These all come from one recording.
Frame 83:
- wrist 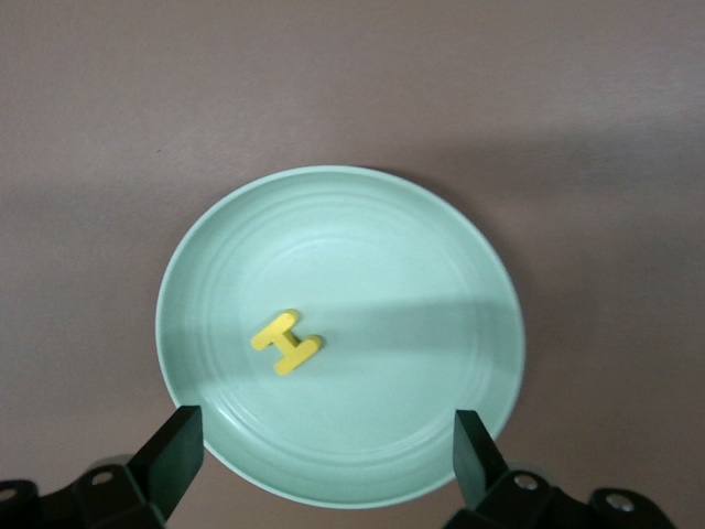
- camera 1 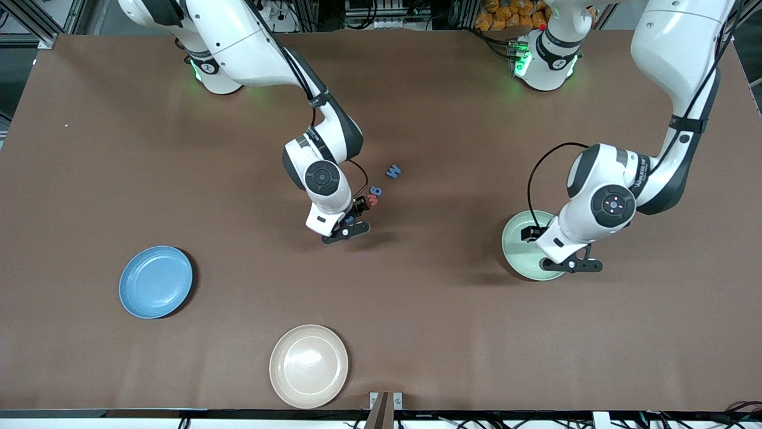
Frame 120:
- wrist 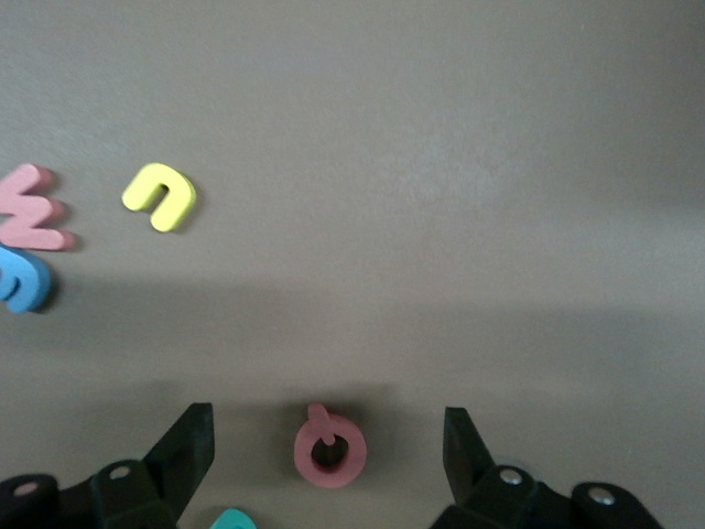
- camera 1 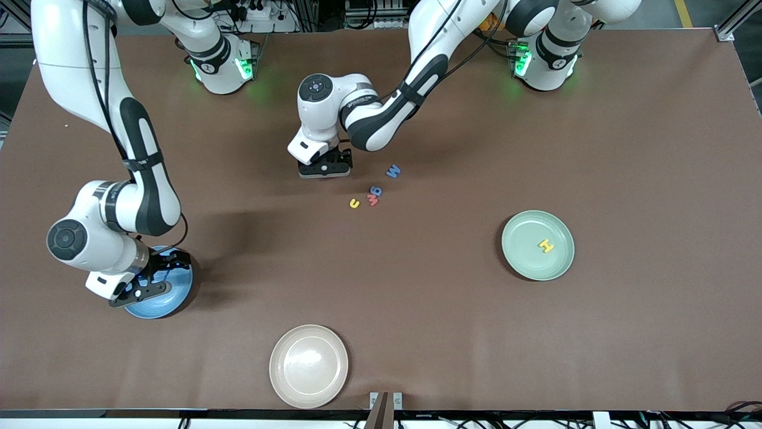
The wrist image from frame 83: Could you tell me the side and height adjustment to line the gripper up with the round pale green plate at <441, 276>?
Right 5.7 cm, up 5.2 cm
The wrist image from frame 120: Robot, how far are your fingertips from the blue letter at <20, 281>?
14.0 cm
